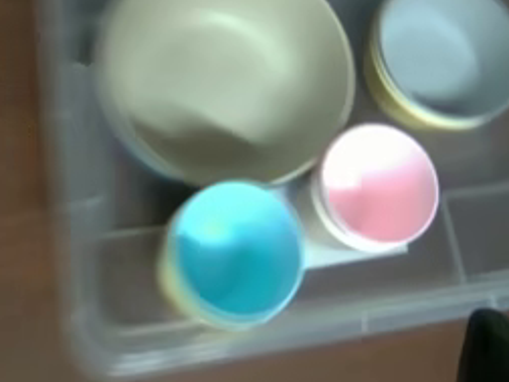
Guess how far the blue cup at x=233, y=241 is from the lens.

15 in.

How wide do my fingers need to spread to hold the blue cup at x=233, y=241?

3 in.

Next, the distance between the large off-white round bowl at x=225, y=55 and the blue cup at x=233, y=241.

7 in.

